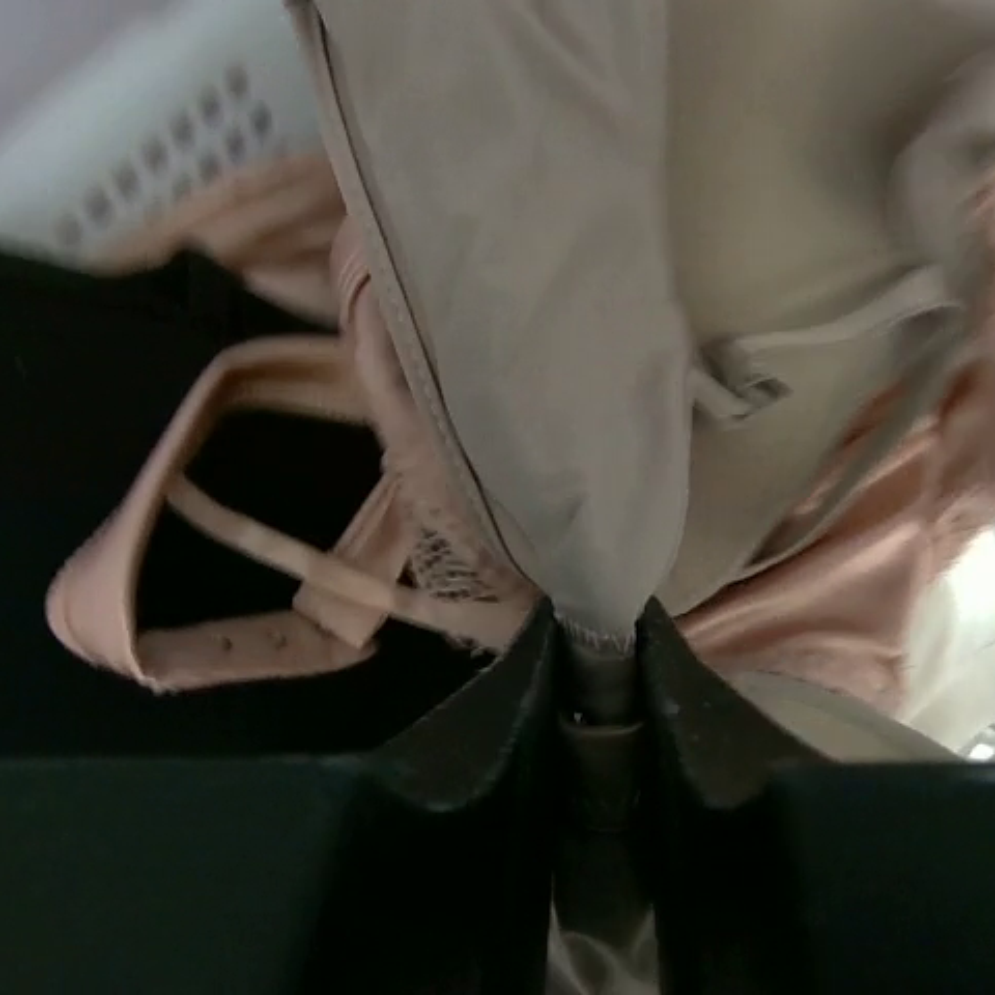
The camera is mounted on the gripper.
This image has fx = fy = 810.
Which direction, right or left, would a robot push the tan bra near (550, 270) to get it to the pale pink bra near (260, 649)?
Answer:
left
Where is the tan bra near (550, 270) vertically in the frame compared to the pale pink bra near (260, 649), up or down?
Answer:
up
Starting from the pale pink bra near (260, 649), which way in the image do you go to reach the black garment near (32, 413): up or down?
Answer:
up
